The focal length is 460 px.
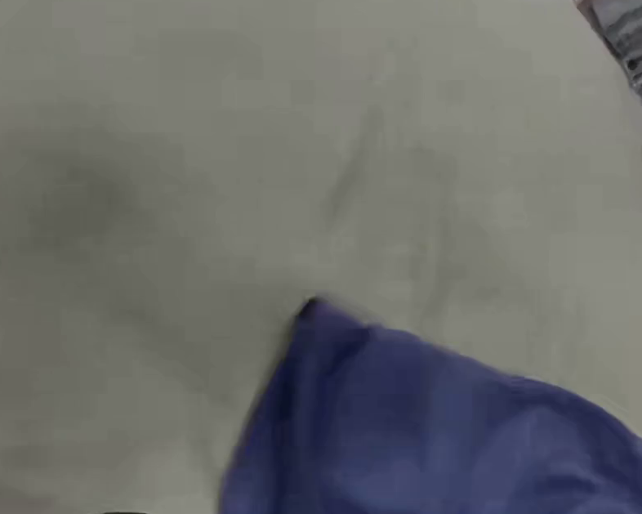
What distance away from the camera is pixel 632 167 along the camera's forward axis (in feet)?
2.20

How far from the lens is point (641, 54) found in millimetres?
4743

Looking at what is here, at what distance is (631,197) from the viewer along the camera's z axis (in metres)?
0.59

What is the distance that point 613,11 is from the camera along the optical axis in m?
5.13

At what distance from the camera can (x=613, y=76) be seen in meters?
0.95
